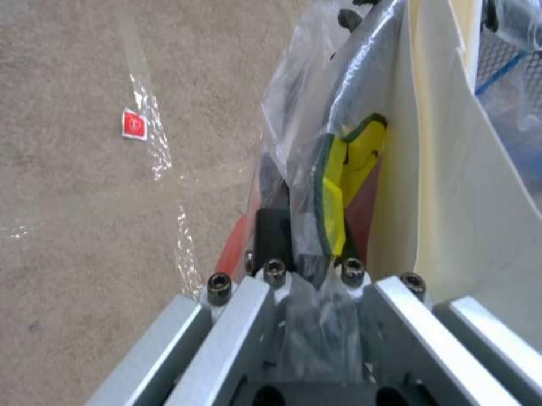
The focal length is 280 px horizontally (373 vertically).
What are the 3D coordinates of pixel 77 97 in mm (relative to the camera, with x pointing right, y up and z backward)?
(-388, 157, -547)

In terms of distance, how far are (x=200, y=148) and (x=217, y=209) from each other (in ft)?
0.387

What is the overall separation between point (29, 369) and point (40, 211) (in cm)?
18.4

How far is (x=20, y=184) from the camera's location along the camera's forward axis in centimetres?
45.6

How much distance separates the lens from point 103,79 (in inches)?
22.97

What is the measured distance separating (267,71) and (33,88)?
0.540m

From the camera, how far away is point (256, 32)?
85.4 centimetres

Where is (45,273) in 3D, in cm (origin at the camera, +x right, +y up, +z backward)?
(-35.3, -8.3, -42.9)

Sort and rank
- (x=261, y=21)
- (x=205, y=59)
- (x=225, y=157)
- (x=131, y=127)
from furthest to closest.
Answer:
(x=261, y=21)
(x=205, y=59)
(x=225, y=157)
(x=131, y=127)

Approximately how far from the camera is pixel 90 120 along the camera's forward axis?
541mm

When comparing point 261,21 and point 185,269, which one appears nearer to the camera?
point 185,269

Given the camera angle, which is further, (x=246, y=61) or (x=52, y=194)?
(x=246, y=61)

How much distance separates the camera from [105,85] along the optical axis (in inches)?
22.88

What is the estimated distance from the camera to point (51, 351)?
400mm

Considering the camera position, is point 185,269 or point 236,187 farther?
point 236,187

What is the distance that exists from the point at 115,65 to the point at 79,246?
0.319m

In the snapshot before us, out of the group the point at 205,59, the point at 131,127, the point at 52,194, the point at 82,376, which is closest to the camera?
the point at 82,376

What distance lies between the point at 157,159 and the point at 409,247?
54.8 cm

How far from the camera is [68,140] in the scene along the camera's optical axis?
0.511m

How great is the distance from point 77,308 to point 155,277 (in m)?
0.118

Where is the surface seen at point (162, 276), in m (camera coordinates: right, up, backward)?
(-0.196, -0.099, -0.500)

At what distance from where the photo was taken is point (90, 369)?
41.1 cm

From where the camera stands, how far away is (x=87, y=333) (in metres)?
0.425
